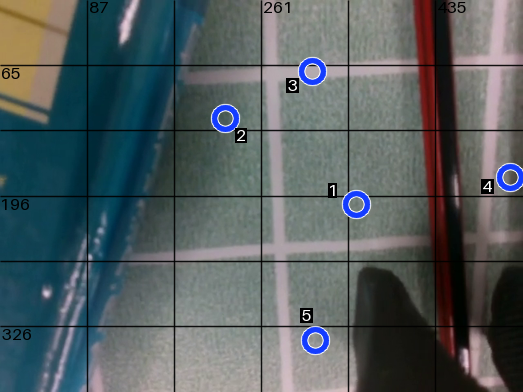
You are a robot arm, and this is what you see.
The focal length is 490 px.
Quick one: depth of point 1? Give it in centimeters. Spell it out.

eleven centimetres

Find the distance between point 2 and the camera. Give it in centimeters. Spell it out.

ten centimetres

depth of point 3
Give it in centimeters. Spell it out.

ten centimetres

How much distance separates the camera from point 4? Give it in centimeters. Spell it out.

eleven centimetres

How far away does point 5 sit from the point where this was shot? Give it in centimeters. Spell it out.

twelve centimetres

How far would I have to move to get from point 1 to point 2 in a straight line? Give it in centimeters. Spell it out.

three centimetres

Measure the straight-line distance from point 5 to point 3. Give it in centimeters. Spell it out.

six centimetres

